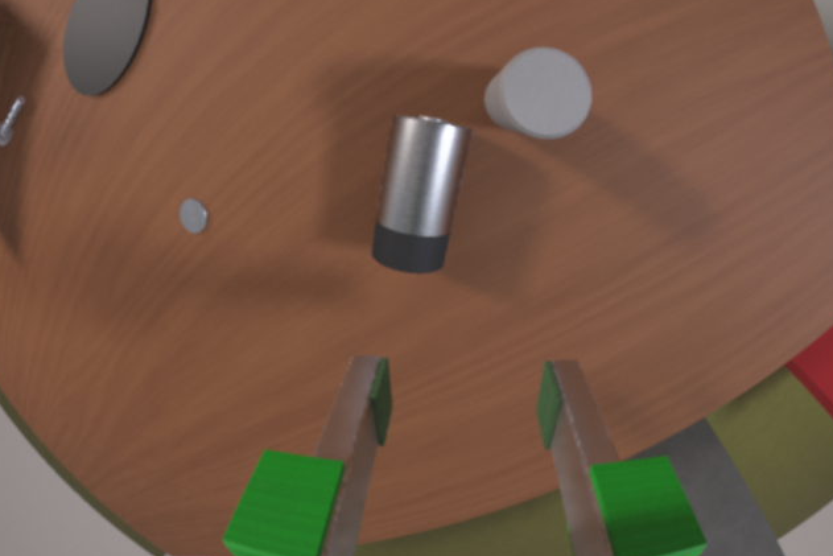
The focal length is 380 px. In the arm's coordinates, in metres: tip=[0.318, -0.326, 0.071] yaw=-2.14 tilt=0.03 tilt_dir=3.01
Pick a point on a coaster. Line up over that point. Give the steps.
Coaster: at (119, 41)
Spot straight below the gripper: (463, 290)
Error right in the picture: about -0.200 m
Error up in the picture: about 0.156 m
Picture right, in the arm's axes = (cos(yaw), sin(yaw)) = (cos(-2.14), sin(-2.14)) = (-0.539, -0.842)
Picture up, in the arm's axes = (-sin(yaw), cos(yaw)) = (0.842, -0.539)
Move = error right * picture right + error up * picture up = -0.200 * (-0.539, -0.842) + 0.156 * (0.842, -0.539) = (0.239, 0.084) m
New position = tip + move = (0.318, -0.326) + (0.239, 0.084) = (0.557, -0.242) m
Distance to move = sqrt(0.239^2 + 0.084^2) = 0.253 m
Lined up to begin with (within 0.02 m)? 0.253 >= 0.02, so no
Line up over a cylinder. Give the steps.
Cylinder: at (540, 94)
Spot straight below the gripper: (463, 290)
Error right in the picture: about 0.018 m
Error up in the picture: about 0.094 m
Picture right, in the arm's axes = (cos(yaw), sin(yaw)) = (cos(-2.14), sin(-2.14)) = (-0.539, -0.842)
Picture up, in the arm's axes = (-sin(yaw), cos(yaw)) = (0.842, -0.539)
Move = error right * picture right + error up * picture up = 0.018 * (-0.539, -0.842) + 0.094 * (0.842, -0.539) = (0.069, -0.066) m
New position = tip + move = (0.318, -0.326) + (0.069, -0.066) = (0.387, -0.392) m
Distance to move = sqrt(0.069^2 + (-0.066)^2) = 0.095 m
Lined up to begin with (within 0.02 m)? 0.095 >= 0.02, so no
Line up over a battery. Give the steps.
Battery: at (419, 193)
Spot straight below the gripper: (463, 290)
Error right in the picture: about -0.019 m
Error up in the picture: about 0.057 m
Picture right, in the arm's axes = (cos(yaw), sin(yaw)) = (cos(-2.14), sin(-2.14)) = (-0.539, -0.842)
Picture up, in the arm's axes = (-sin(yaw), cos(yaw)) = (0.842, -0.539)
Move = error right * picture right + error up * picture up = -0.019 * (-0.539, -0.842) + 0.057 * (0.842, -0.539) = (0.058, -0.015) m
New position = tip + move = (0.318, -0.326) + (0.058, -0.015) = (0.376, -0.341) m
Distance to move = sqrt(0.058^2 + (-0.015)^2) = 0.060 m
Lined up to begin with (within 0.02 m)? 0.060 >= 0.02, so no
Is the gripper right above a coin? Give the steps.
Coin: at (193, 215)
Spot straight below the gripper: (463, 290)
Error right in the picture: about -0.150 m
Error up in the picture: about 0.044 m
Picture right, in the arm's axes = (cos(yaw), sin(yaw)) = (cos(-2.14), sin(-2.14)) = (-0.539, -0.842)
Picture up, in the arm's axes = (-sin(yaw), cos(yaw)) = (0.842, -0.539)
Move = error right * picture right + error up * picture up = -0.150 * (-0.539, -0.842) + 0.044 * (0.842, -0.539) = (0.118, 0.103) m
New position = tip + move = (0.318, -0.326) + (0.118, 0.103) = (0.436, -0.223) m
Distance to move = sqrt(0.118^2 + 0.103^2) = 0.157 m
Lined up (within 0.02 m)? 0.157 >= 0.02, so no
